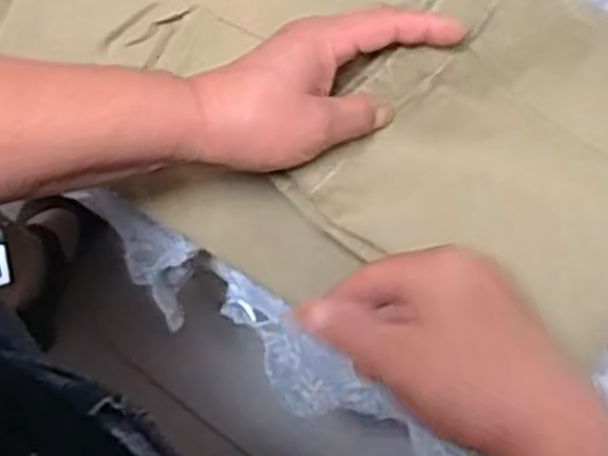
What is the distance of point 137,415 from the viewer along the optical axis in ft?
1.47

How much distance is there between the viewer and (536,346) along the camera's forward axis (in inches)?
12.73

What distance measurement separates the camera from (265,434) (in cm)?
84.7

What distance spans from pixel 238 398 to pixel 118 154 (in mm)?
510

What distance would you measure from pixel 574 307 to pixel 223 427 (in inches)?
19.60

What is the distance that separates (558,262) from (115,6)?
32.6 cm

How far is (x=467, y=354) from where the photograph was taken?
1.063 feet

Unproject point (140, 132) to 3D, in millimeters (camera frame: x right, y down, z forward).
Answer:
(-78, -46, 394)

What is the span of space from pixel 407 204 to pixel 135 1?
0.776 ft

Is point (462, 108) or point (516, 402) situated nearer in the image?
point (516, 402)

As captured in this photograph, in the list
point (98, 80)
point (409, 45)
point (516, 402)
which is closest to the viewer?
point (516, 402)

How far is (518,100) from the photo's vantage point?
46.7cm

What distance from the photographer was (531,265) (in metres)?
0.45

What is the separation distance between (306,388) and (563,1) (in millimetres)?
294

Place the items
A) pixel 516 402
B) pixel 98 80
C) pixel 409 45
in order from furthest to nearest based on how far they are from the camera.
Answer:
pixel 409 45 → pixel 98 80 → pixel 516 402

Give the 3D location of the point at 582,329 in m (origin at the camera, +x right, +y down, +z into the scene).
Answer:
(0.142, 0.051, 0.434)

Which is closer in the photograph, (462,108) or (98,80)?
(98,80)

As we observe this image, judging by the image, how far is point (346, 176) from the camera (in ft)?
1.50

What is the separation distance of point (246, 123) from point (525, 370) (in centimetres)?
17.5

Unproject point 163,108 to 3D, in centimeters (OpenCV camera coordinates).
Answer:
(-6.8, -5.8, 39.7)

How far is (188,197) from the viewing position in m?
0.50

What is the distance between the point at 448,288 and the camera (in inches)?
13.54

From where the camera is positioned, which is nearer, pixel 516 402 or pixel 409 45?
pixel 516 402
